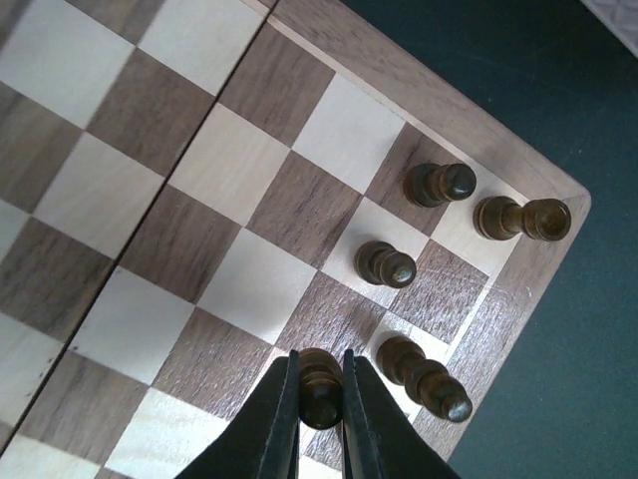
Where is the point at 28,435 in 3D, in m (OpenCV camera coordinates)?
(-0.093, 0.061, 0.123)

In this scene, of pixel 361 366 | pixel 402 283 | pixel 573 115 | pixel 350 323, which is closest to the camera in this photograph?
pixel 361 366

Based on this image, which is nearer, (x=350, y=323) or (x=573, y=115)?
(x=350, y=323)

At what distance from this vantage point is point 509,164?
148 millimetres

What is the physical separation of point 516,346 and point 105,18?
0.207 metres

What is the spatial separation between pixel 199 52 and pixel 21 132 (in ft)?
0.193

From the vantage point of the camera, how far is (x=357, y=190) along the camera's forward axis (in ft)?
0.450

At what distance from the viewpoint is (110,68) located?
119 millimetres

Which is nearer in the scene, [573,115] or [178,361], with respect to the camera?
[178,361]

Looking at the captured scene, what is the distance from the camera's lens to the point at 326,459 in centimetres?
14.3

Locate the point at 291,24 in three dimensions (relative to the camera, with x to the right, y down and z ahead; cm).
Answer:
(-0.9, -7.2, 12.8)

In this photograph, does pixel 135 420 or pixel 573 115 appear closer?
pixel 135 420

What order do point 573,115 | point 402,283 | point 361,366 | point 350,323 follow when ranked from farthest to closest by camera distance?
1. point 573,115
2. point 350,323
3. point 402,283
4. point 361,366

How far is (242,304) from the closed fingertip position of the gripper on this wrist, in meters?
0.047

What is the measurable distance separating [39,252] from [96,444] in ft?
0.213

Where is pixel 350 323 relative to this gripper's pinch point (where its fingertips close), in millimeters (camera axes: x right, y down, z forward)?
(10, -4, 45)

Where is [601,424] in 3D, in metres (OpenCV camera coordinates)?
(0.142, 0.092, 0.195)

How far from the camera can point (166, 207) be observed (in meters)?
0.125

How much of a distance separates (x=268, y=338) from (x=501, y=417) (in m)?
0.125

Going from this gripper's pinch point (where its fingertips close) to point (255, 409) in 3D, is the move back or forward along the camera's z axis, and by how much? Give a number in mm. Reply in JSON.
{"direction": "back", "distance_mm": 31}

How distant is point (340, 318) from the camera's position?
0.140 m

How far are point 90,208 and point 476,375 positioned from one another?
15.0 cm

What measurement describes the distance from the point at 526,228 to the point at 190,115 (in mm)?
112

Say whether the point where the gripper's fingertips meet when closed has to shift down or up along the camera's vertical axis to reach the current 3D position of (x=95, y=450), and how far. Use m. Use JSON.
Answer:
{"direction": "down", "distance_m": 0.035}

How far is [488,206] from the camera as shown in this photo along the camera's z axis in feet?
0.461

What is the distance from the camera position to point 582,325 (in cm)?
18.9

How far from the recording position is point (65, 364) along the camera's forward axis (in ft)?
0.404
